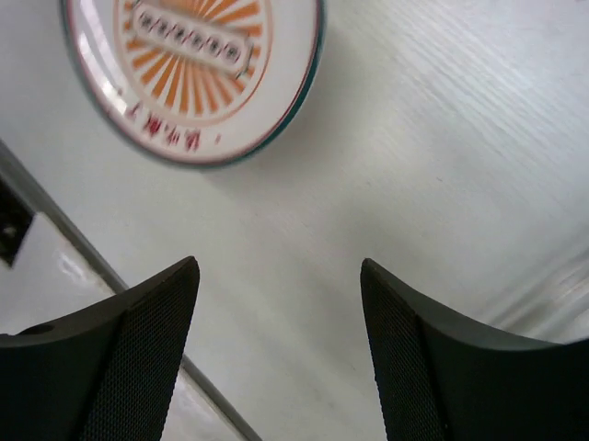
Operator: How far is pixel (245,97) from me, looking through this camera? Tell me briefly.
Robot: Depth: 22.2 cm.
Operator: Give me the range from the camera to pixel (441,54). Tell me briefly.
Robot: Roughly 27.4 cm.
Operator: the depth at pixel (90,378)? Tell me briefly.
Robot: Estimated at 7.1 cm.
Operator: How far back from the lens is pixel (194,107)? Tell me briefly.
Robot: Close to 23.6 cm.
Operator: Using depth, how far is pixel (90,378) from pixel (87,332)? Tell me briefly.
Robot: About 0.9 cm.
